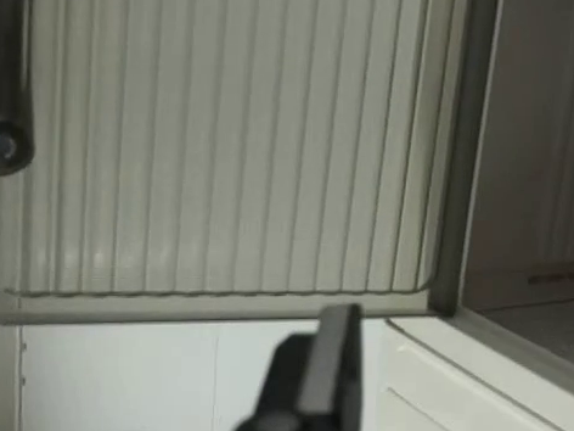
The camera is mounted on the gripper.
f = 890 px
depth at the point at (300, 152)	0.37 m
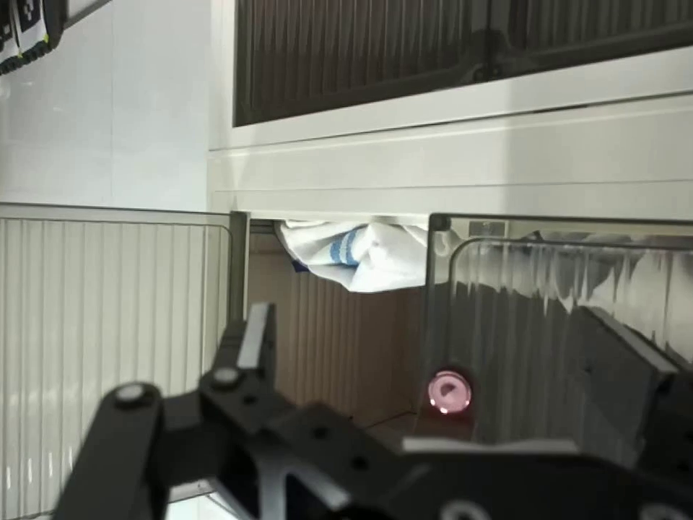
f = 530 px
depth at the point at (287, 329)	0.47 m
